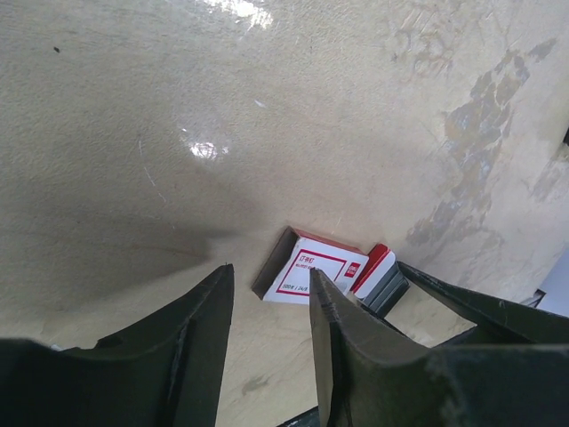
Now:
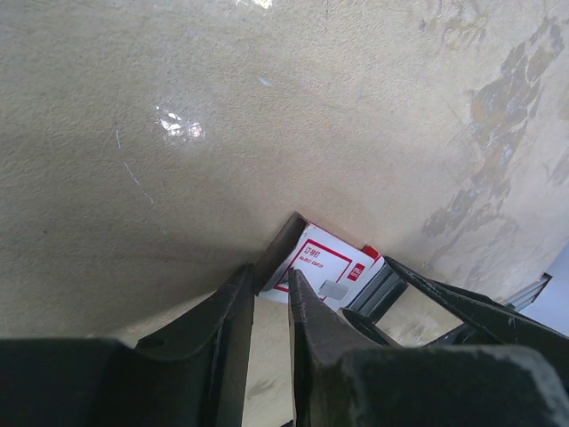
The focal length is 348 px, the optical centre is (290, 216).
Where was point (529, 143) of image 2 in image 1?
[506, 160]
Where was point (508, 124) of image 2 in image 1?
[483, 142]
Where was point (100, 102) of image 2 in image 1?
[128, 118]
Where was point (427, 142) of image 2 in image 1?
[405, 157]
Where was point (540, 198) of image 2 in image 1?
[524, 213]
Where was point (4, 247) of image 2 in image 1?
[46, 233]
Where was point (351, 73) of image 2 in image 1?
[333, 97]
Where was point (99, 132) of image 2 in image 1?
[126, 141]
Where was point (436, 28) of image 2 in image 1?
[407, 60]
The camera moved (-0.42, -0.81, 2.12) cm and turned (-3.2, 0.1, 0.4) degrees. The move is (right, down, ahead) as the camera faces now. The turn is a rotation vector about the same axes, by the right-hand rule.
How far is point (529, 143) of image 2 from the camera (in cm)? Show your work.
Match in image 1: (506, 160)
Lens distortion: small
With the camera's turn undone = (506, 160) rotated by (3.2, -0.1, -0.4) degrees = (507, 138)
Shift in x = 507 - 529 = -22 px
Pixels from centre = 507 - 290 = 217 px
Depth = (focal length * move right - pixels from centre * move ahead) / shift = (348 * (-0.42) - 217 * 2.12) / (-22) = (-146.16 - 460.04) / (-22) = -606.2 / (-22) = 27.6 cm
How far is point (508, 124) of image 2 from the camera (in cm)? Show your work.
Match in image 1: (483, 142)
Lens distortion: small
With the camera's turn undone = (483, 142) rotated by (3.2, -0.1, -0.4) degrees = (484, 120)
Shift in x = 484 - 508 = -24 px
Pixels from centre = 484 - 290 = 194 px
Depth = (focal length * move right - pixels from centre * move ahead) / shift = (348 * (-0.42) - 194 * 2.12) / (-24) = (-146.16 - 411.28) / (-24) = -557.44 / (-24) = 23.2 cm
